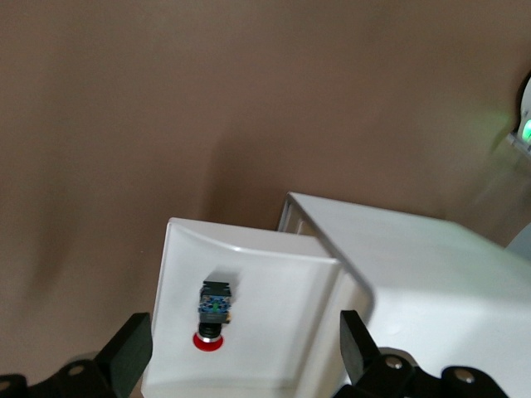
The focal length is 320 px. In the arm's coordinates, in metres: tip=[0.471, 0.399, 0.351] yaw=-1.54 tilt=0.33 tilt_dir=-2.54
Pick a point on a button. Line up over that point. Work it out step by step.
Button: pixel (211, 311)
Going straight down, the gripper lands at: (215, 153)
Error right in the picture ≈ -0.023 m
Error up in the picture ≈ -0.154 m
Picture right, in the arm's axes = (cos(yaw), sin(yaw)) = (cos(-1.54), sin(-1.54)) = (0.031, -1.000)
Picture up, in the arm's axes = (-sin(yaw), cos(yaw)) = (1.000, 0.031)
Move = error right × picture right + error up × picture up = -0.023 × (0.031, -1.000) + (-0.154) × (1.000, 0.031) = (-0.155, 0.018) m
New position = tip + move = (0.471, 0.399) + (-0.155, 0.018) = (0.316, 0.417) m
Length of the move = √((-0.155)² + 0.018²) = 0.156 m
Lined up before the move (within 0.02 m)? 0.156 ≥ 0.02, so no
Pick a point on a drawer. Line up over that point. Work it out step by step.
Drawer: pixel (282, 332)
Going straight down, the gripper lands at: (215, 153)
Error right in the picture ≈ 0.072 m
Error up in the picture ≈ -0.233 m
Picture right, in the arm's axes = (cos(yaw), sin(yaw)) = (cos(-1.54), sin(-1.54)) = (0.031, -1.000)
Picture up, in the arm's axes = (-sin(yaw), cos(yaw)) = (1.000, 0.031)
Move = error right × picture right + error up × picture up = 0.072 × (0.031, -1.000) + (-0.233) × (1.000, 0.031) = (-0.231, -0.079) m
New position = tip + move = (0.471, 0.399) + (-0.231, -0.079) = (0.240, 0.320) m
Length of the move = √((-0.231)² + (-0.079)²) = 0.244 m
Lined up before the move (within 0.02 m)? 0.244 ≥ 0.02, so no
